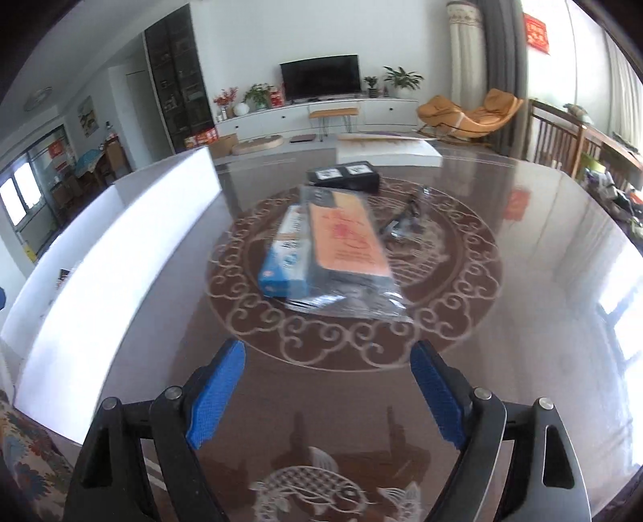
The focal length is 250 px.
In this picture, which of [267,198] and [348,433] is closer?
[348,433]

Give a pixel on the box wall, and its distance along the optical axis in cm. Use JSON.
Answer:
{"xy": [121, 241], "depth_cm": 20.3}

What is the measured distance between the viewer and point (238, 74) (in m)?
2.16

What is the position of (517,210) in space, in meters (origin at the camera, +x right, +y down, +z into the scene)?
(0.308, -0.104, 0.295)

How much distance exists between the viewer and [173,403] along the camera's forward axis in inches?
2.45

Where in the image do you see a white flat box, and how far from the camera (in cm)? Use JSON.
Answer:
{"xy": [388, 151], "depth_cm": 42.3}

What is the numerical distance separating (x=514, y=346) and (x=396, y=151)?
15.58 inches

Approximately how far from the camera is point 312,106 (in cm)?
229.2

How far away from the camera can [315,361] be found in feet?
0.59

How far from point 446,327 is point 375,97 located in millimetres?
2972

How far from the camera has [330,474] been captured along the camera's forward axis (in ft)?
0.39

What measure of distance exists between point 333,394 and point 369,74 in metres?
3.08

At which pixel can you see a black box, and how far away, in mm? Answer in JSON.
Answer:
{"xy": [344, 176], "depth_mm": 334}

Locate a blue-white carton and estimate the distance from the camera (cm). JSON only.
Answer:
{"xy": [287, 251], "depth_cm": 23.4}

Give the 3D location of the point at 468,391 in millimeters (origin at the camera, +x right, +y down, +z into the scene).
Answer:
(50, 40, 68)

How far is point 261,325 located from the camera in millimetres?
209

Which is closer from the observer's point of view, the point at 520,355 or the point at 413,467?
the point at 413,467

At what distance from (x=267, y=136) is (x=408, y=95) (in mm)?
1736

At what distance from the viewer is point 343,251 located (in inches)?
8.65

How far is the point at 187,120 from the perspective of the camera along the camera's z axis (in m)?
2.53

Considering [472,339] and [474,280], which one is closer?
[472,339]
